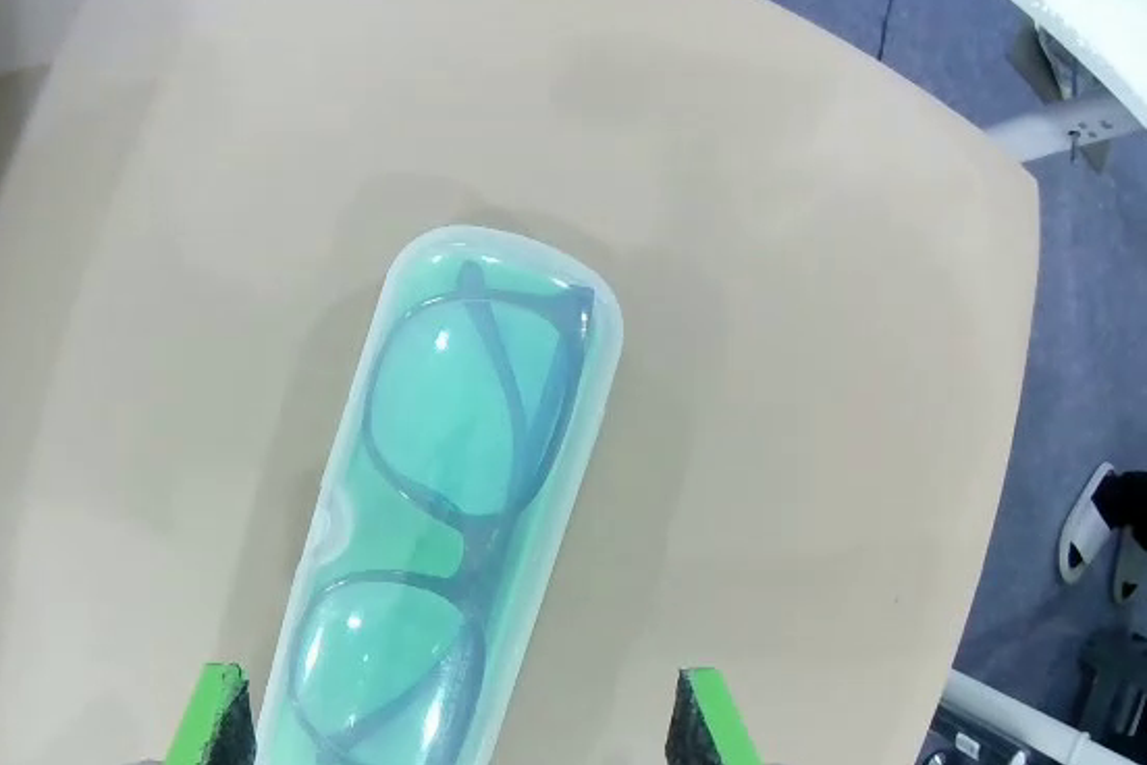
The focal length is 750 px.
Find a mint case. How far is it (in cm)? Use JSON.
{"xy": [449, 543], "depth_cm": 18.3}
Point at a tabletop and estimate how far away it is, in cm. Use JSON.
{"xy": [67, 493], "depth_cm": 18.4}
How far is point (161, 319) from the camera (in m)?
0.18
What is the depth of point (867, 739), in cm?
23.5
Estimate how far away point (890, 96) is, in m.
0.21
